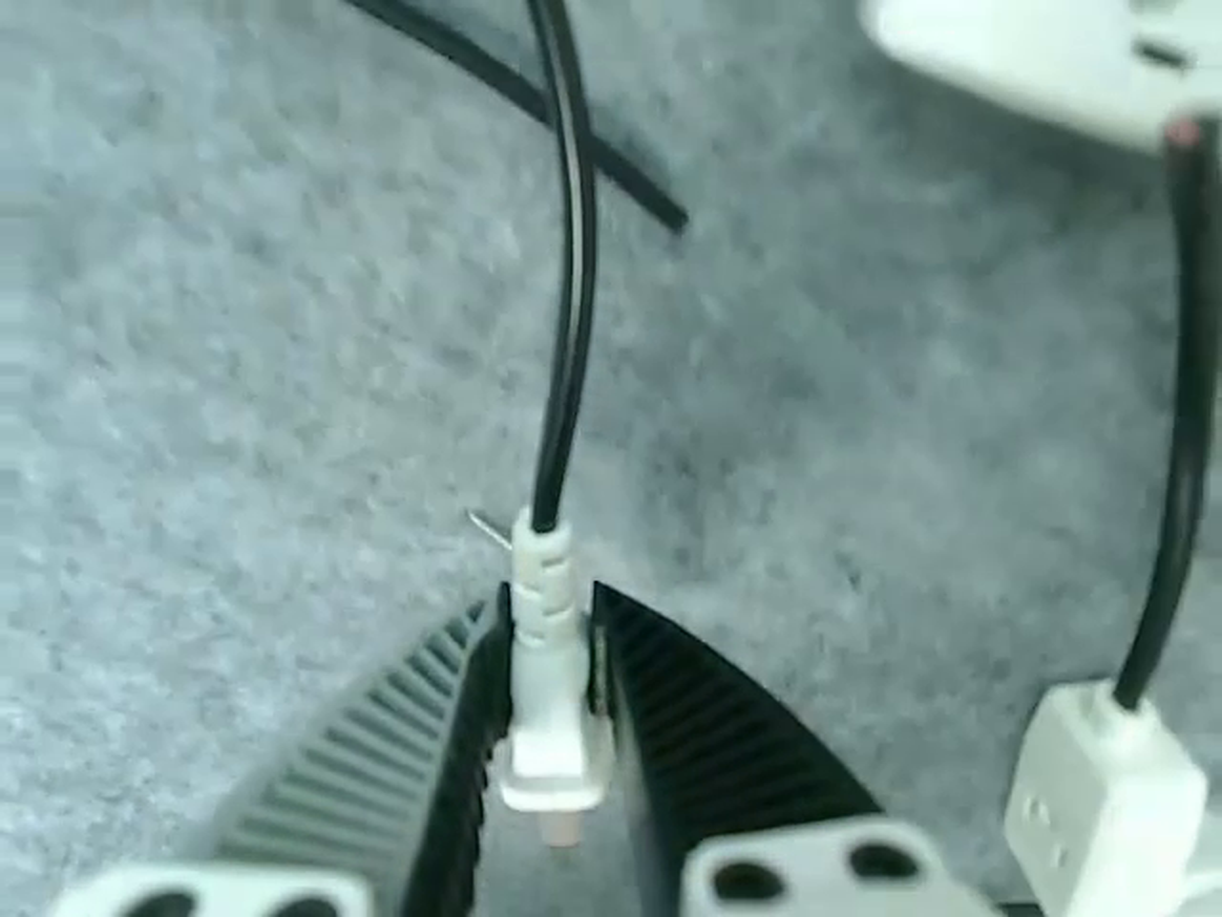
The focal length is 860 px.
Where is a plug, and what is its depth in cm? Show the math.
Pixel: (1104, 810)
Edge pixels: (1012, 783), (1200, 828)
Size in the image = sqrt((1200 - 1012)^2 + (828 - 783)^2) = 193 px
Physical size ≈ 3.6 cm
Depth = focal length * physical size / size in the image = 860 * 3.6 / 193 = 16.0 cm
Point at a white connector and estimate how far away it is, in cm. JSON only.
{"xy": [562, 746], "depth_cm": 12.2}
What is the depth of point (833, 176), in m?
0.120
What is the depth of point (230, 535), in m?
0.156
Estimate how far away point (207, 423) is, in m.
0.143
